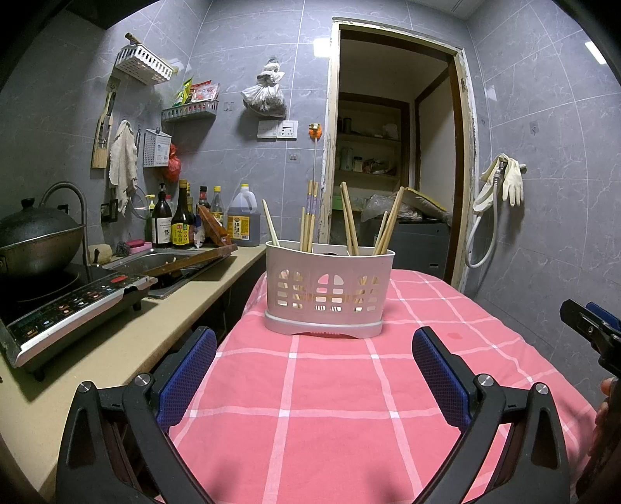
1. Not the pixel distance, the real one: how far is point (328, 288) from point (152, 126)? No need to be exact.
Roughly 104 centimetres.
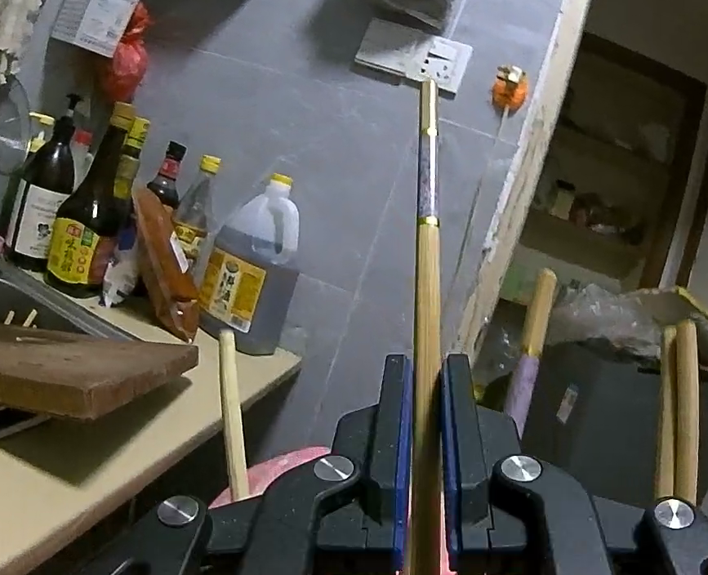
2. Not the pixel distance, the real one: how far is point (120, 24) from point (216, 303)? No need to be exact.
Roughly 49 centimetres.
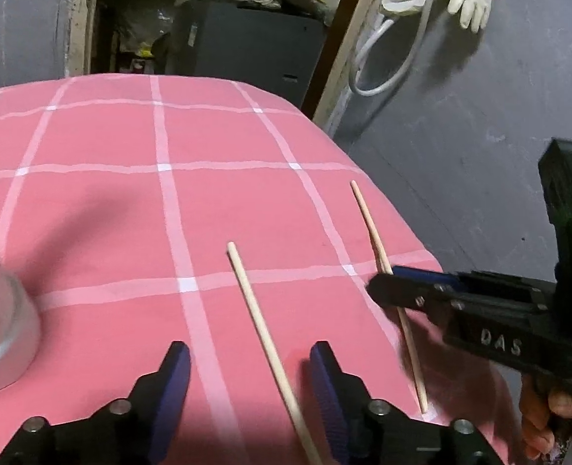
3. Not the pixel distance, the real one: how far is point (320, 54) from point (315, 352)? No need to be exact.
Roughly 99 centimetres.
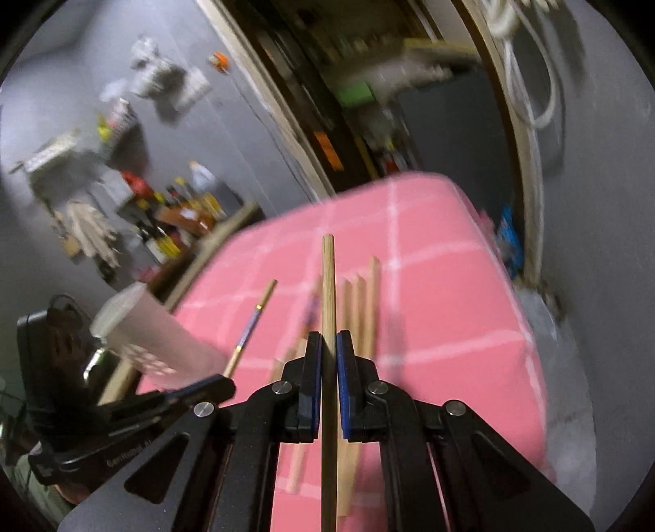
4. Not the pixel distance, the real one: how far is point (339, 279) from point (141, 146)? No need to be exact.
Roughly 111 centimetres.
